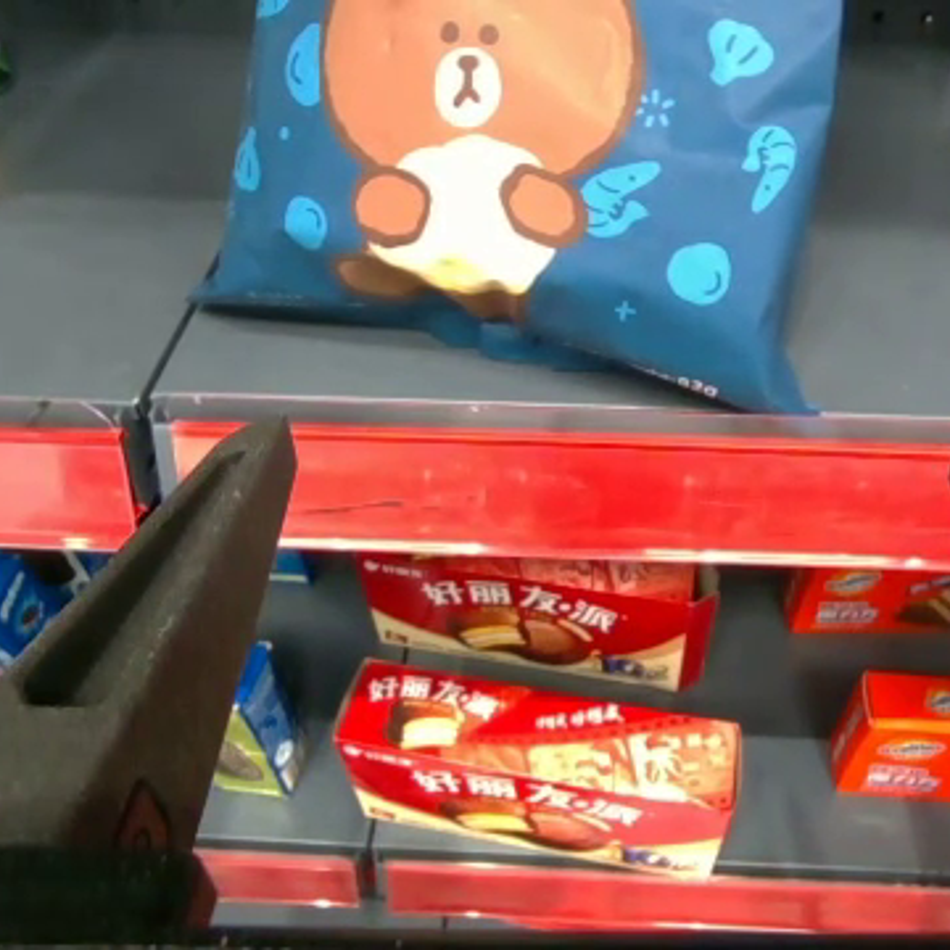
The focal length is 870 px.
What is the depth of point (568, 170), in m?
0.209
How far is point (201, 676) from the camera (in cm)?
8.8
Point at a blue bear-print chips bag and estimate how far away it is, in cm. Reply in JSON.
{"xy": [529, 167], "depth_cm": 20.9}
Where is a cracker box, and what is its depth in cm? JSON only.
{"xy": [587, 779], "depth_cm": 47.9}
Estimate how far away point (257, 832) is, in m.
0.564
